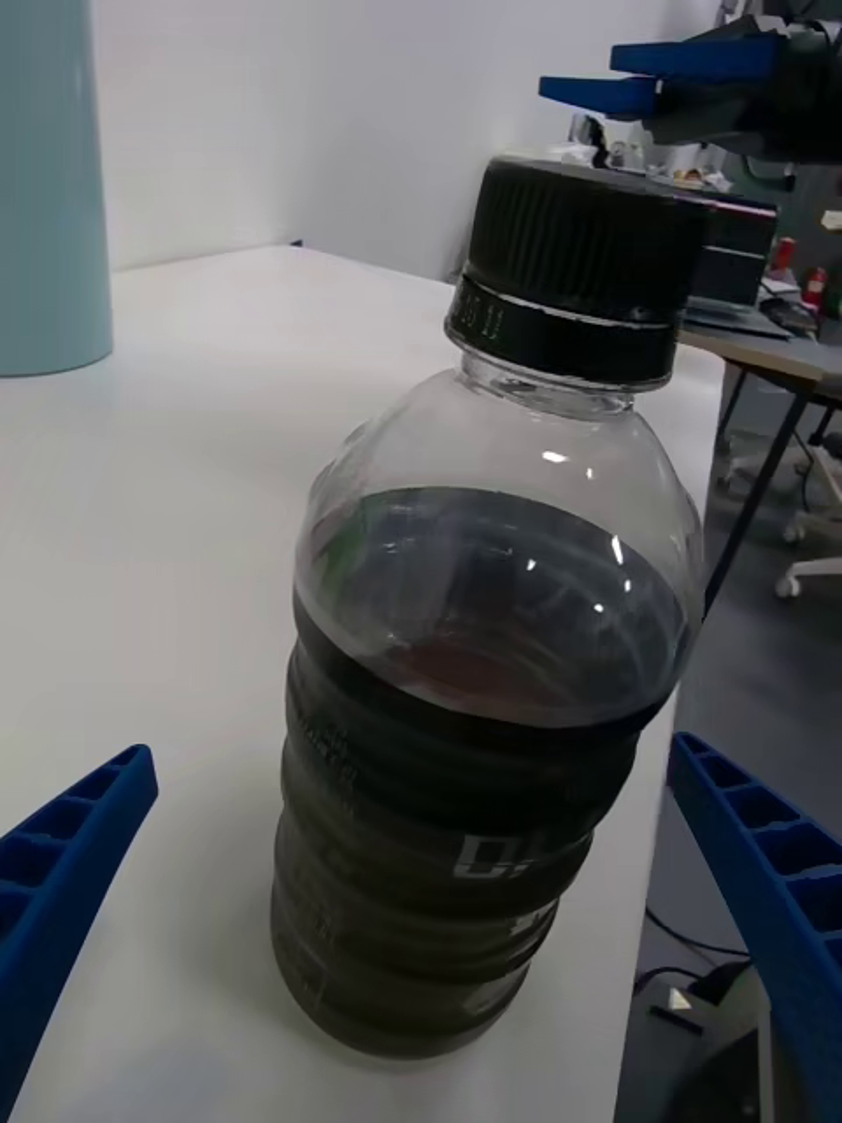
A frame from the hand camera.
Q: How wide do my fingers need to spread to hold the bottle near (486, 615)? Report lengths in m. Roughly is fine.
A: 0.06 m
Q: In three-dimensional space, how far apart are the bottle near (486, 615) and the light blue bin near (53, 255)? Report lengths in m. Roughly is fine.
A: 0.47 m
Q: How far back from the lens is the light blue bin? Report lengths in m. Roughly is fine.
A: 0.44 m
